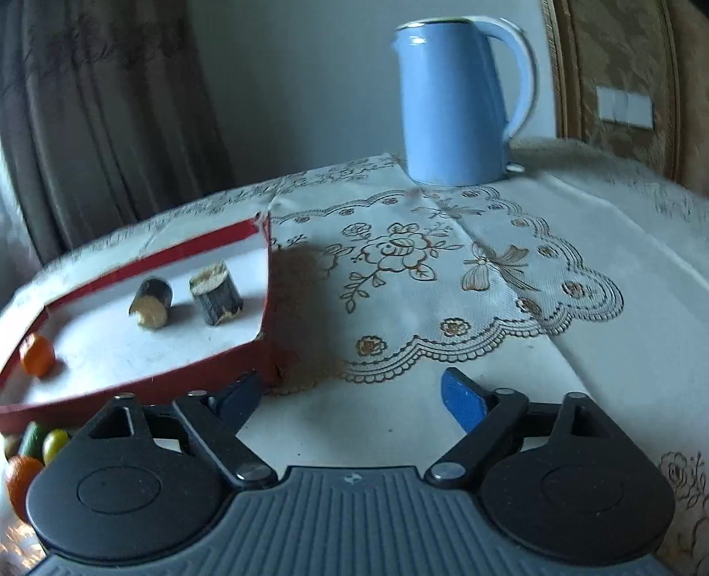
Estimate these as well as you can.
Operator: At which pixel can you see the embroidered tablecloth, and how far away, in inches? (Use 'absent' if it's out of view.)
Robot: (x=443, y=275), 9.3 inches
Operator: Please give distance of the spot at (x=302, y=181) from the blue kettle at (x=457, y=102). Report lengths in inches. (Use 'absent' if it's out of view.)
Robot: Close to 11.3 inches.
Operator: Where along the depth axis is the spot at (x=321, y=205), counting from the camera in inches?
Robot: It's roughly 16.0 inches from the lens.
